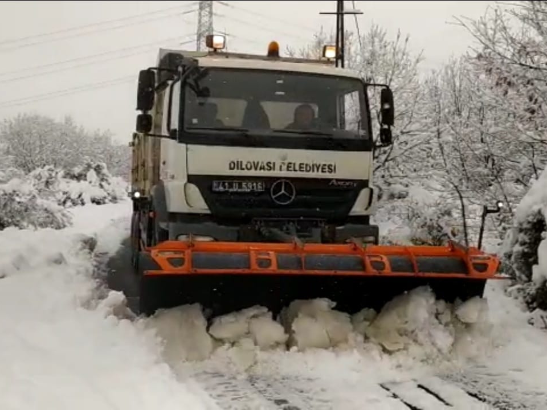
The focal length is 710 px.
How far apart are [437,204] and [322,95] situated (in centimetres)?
856

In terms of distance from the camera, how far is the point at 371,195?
695 centimetres

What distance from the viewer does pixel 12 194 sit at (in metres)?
14.9

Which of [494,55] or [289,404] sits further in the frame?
[494,55]

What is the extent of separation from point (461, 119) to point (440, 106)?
9.04ft

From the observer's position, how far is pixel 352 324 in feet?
19.2

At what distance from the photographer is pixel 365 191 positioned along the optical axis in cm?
688

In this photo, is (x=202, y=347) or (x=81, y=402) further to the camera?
(x=202, y=347)

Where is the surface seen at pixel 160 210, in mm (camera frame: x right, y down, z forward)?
(-1104, 53, 7008)

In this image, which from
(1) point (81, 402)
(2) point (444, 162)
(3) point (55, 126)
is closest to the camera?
(1) point (81, 402)

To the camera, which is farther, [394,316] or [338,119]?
[338,119]

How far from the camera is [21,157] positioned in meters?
39.3

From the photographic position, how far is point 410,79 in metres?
19.5

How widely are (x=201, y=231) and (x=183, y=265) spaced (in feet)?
3.75

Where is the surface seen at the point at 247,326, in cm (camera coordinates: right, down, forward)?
(-20, 95, 560)

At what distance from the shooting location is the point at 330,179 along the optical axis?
670cm

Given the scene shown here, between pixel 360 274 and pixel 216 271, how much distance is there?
1098mm

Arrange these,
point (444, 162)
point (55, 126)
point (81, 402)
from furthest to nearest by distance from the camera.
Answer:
1. point (55, 126)
2. point (444, 162)
3. point (81, 402)

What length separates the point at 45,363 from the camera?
195 inches

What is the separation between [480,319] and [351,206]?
1.68 m

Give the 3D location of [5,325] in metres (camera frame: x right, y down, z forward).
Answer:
(-2.21, 1.00, 5.94)

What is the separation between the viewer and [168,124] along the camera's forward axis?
6.94m

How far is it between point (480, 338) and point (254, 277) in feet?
6.34
